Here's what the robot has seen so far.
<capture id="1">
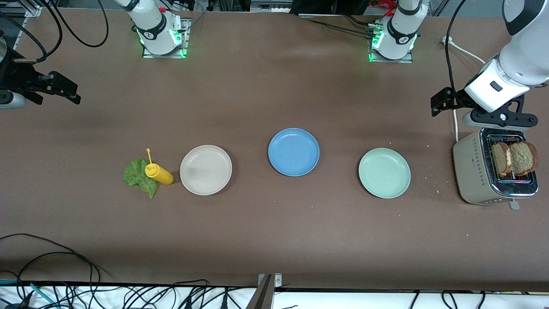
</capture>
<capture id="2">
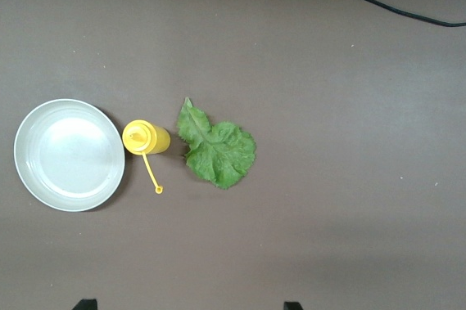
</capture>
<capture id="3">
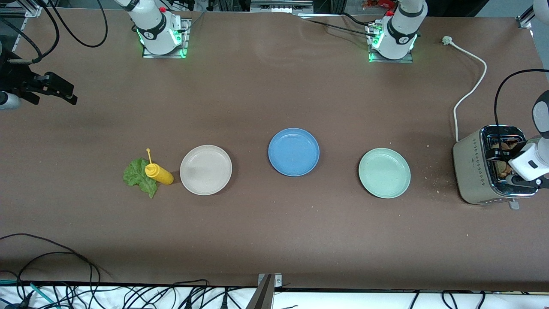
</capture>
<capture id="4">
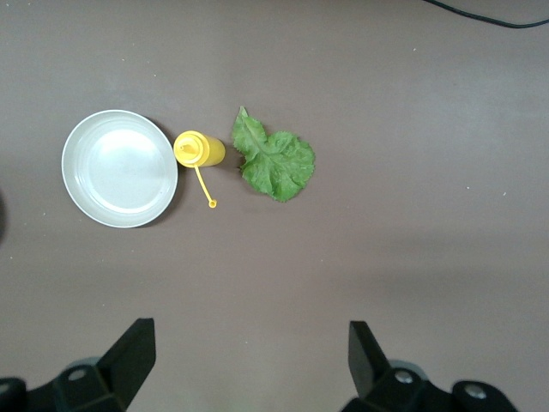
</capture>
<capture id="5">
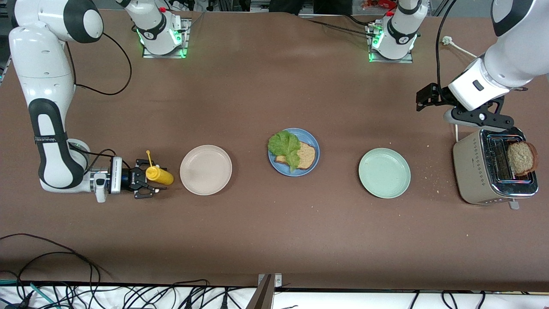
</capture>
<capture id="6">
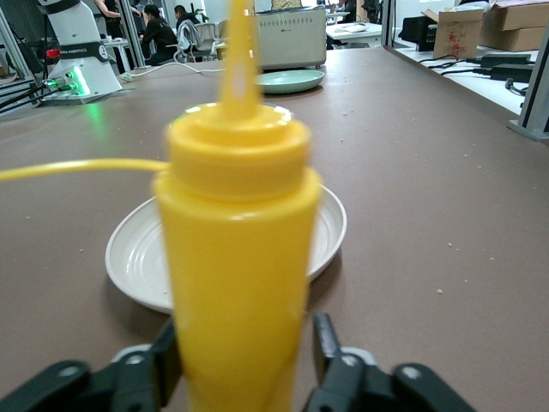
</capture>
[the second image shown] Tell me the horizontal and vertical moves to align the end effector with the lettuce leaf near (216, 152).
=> Right by 19 millimeters; up by 85 millimeters.
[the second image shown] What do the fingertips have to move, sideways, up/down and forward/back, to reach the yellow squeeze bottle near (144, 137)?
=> Left by 80 millimeters; up by 104 millimeters; forward by 278 millimeters.
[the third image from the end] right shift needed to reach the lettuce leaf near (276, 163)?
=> Yes.
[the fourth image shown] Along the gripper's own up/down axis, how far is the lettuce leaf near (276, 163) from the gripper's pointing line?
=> Up by 85 millimeters.
